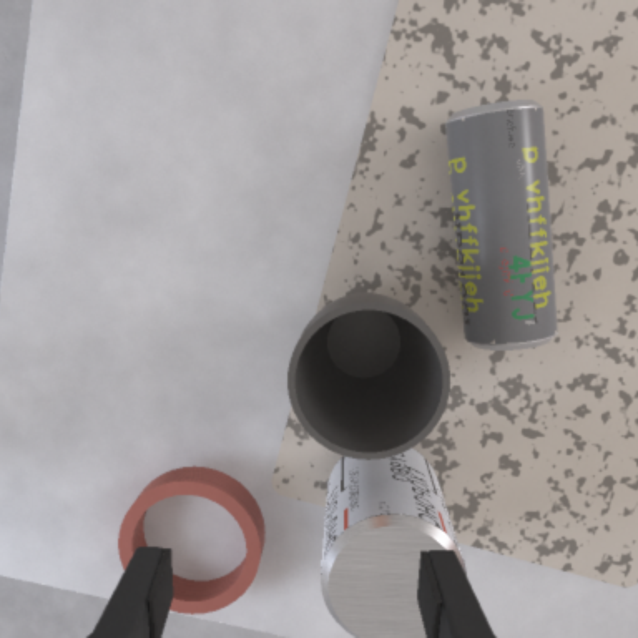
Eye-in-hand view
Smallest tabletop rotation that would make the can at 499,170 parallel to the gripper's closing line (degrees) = 81
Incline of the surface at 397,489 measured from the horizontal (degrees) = 90
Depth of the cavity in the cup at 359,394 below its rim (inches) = 3.8
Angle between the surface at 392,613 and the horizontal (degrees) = 0
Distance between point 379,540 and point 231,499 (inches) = 5.0
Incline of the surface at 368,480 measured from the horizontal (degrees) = 90
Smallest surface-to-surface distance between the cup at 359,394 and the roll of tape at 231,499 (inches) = 3.7
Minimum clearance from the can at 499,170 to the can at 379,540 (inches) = 3.2
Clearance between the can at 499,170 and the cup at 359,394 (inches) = 1.0
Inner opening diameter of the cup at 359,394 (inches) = 2.8
